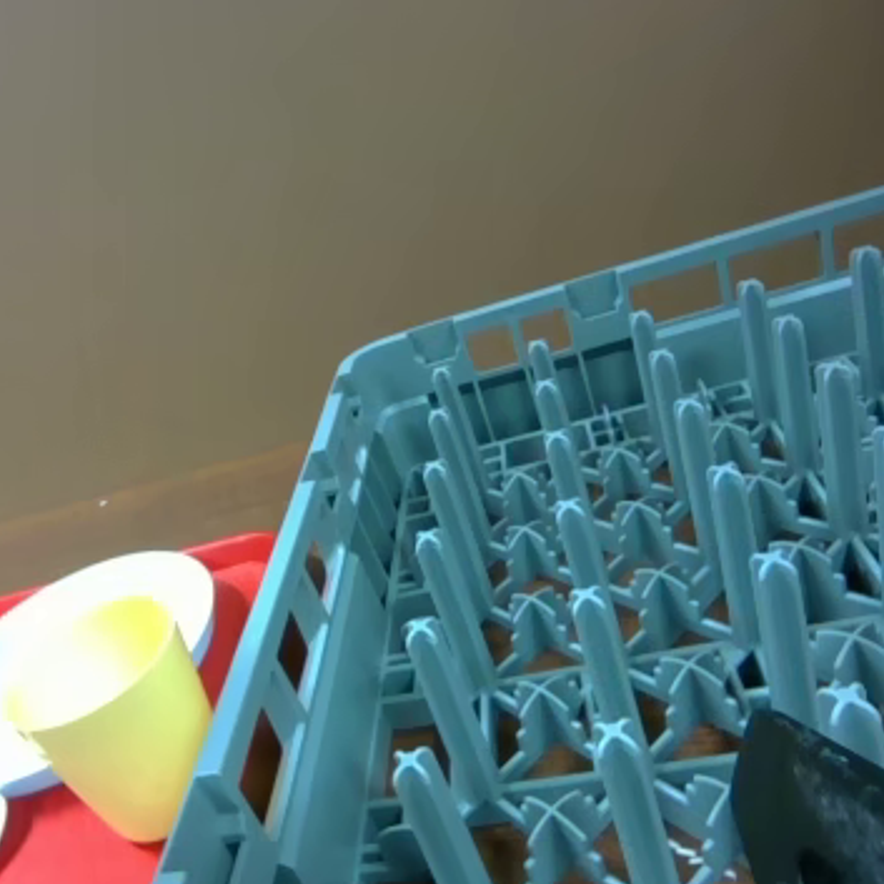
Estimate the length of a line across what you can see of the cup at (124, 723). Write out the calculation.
Physical size ≈ 6.4 cm
Opposite edges: (46, 757), (205, 689)
Apparent size = √((205 - 46)² + (757 - 689)²) = 173 px
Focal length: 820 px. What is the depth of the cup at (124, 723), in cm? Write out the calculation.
Depth = focal length · physical size / apparent size = 820 · 6.4 / 173 = 30.3 cm
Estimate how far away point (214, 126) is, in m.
0.57
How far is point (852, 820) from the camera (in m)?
0.07
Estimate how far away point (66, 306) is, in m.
0.65
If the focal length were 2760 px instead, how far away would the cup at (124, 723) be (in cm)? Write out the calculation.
Depth = focal length · physical size / apparent size = 2760 · 6.4 / 173 = 102.1 cm
